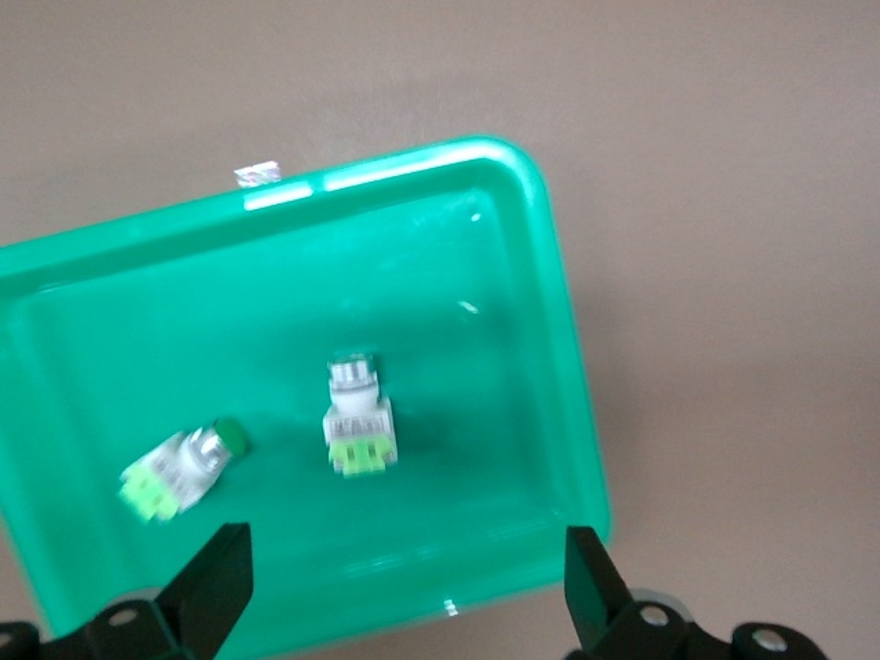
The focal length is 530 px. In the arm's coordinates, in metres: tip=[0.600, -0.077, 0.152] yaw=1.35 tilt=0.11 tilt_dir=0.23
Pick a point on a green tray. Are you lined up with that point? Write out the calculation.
Green tray: at (151, 323)
Going straight down, the gripper lands at: (413, 387)
Offset right in the picture ≈ -0.151 m
Offset up in the picture ≈ 0.044 m
Picture right, in the arm's axes = (cos(yaw), sin(yaw)) = (cos(1.35), sin(1.35)) = (0.219, 0.976)
Picture up, in the arm's axes = (-sin(yaw), cos(yaw)) = (-0.976, 0.219)
Move = offset right × picture right + offset up × picture up = -0.151 × (0.219, 0.976) + 0.044 × (-0.976, 0.219) = (-0.076, -0.138) m
New position = tip + move = (0.600, -0.077) + (-0.076, -0.138) = (0.524, -0.215) m
Distance to move = √((-0.076)² + (-0.138)²) = 0.158 m
Lined up (within 0.02 m)? 0.158 ≥ 0.02, so no
